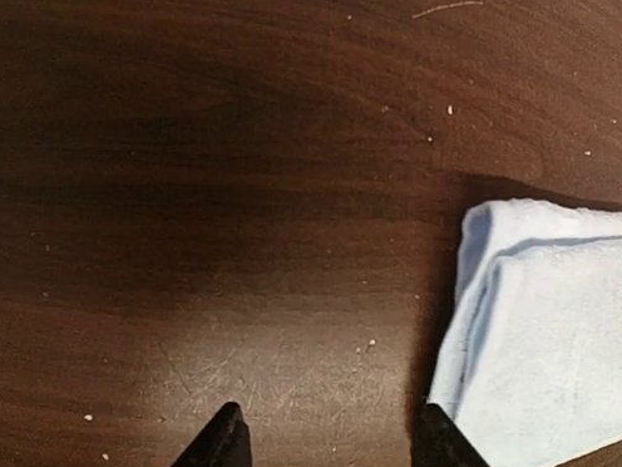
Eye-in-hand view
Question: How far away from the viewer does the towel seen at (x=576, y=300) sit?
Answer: Estimated at 23.7 centimeters.

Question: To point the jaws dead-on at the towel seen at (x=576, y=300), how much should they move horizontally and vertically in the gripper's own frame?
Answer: It's 16.0 centimeters to the right and 6.7 centimeters down.

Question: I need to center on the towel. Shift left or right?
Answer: The answer is right.

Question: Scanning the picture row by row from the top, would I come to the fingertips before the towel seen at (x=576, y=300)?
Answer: No.

